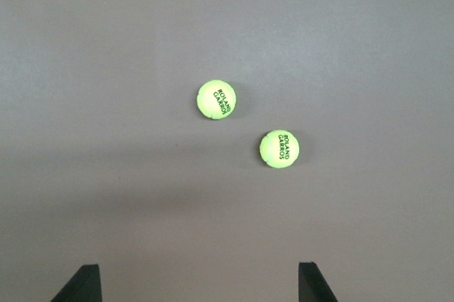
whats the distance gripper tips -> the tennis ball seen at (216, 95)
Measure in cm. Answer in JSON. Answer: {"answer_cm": 43}
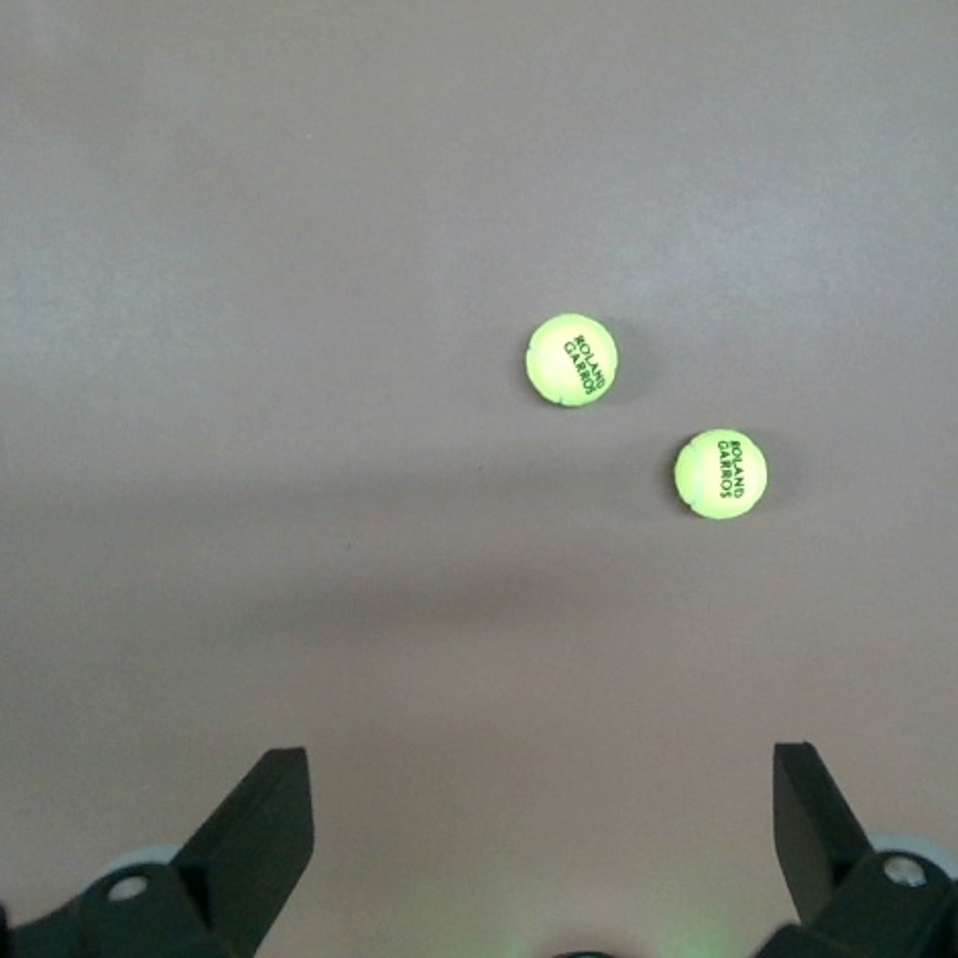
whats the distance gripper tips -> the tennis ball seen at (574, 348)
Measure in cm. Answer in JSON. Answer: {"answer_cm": 43}
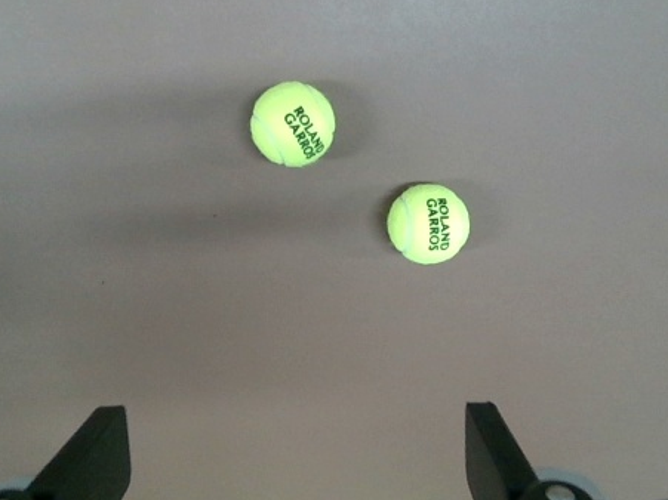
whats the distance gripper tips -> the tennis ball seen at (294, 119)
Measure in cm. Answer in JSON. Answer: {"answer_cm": 31}
